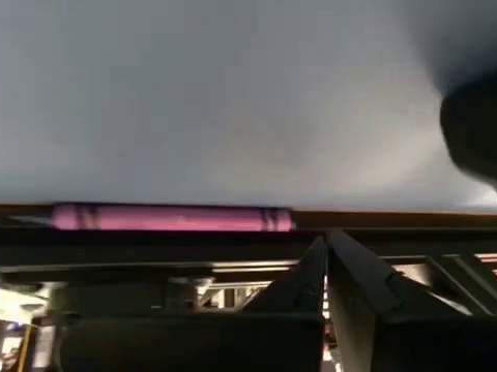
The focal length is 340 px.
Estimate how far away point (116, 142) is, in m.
0.08
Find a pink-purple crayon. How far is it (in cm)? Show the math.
Pixel: (169, 218)
Opposite edges: (51, 216), (291, 219)
Size in the image = √((291 - 51)² + (219 - 216)²) = 240 px
Real size ≈ 8.0 cm
Distance = focal length · real size / size in the image = 340 · 8.0 / 240 = 11.3 cm
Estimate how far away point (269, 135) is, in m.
0.08
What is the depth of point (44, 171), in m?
0.09
